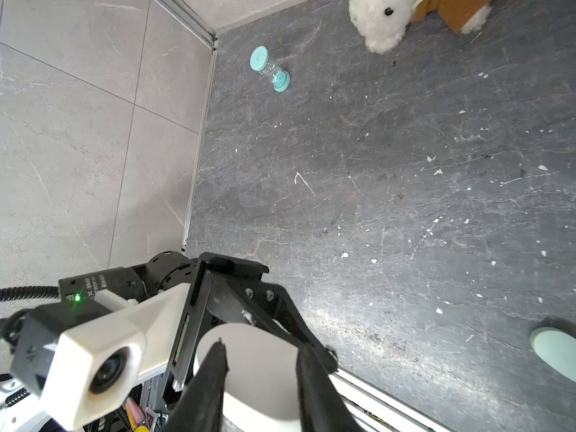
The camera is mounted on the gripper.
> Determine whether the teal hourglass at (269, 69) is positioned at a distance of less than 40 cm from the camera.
Nope
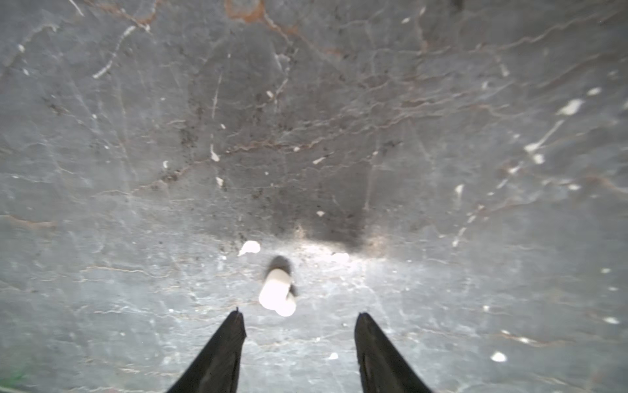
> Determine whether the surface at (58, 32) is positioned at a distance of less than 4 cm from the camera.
Nope
